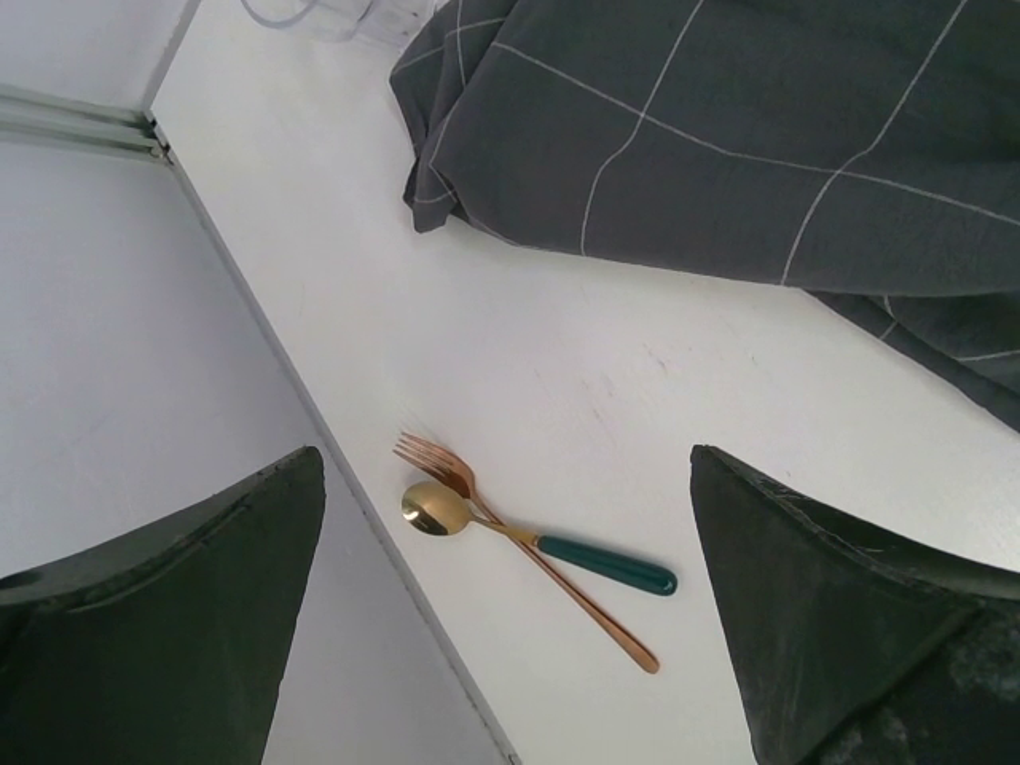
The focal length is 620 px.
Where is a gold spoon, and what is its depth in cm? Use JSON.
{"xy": [437, 510], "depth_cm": 40.2}
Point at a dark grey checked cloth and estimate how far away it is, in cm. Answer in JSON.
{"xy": [808, 144], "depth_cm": 26.0}
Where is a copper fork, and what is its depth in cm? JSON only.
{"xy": [426, 455], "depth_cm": 42.7}
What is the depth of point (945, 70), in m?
0.232
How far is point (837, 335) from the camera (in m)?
0.285
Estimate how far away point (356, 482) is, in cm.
49.3
